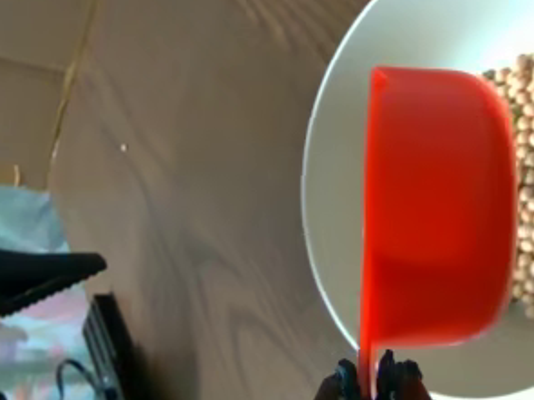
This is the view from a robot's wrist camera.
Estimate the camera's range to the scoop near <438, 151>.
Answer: 0.098 m
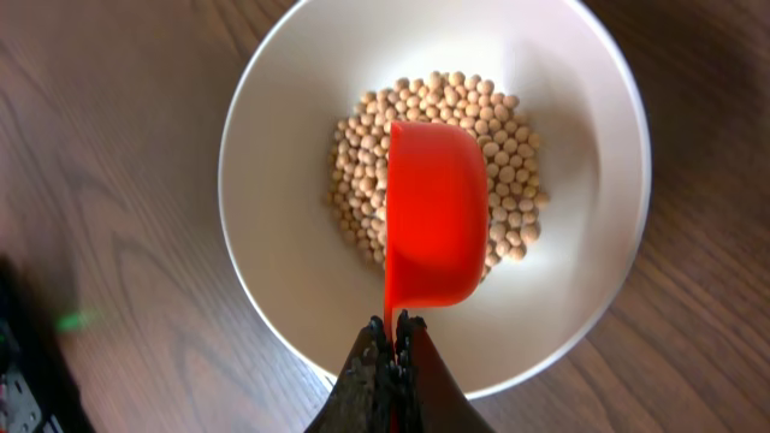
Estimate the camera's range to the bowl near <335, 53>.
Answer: 0.185 m
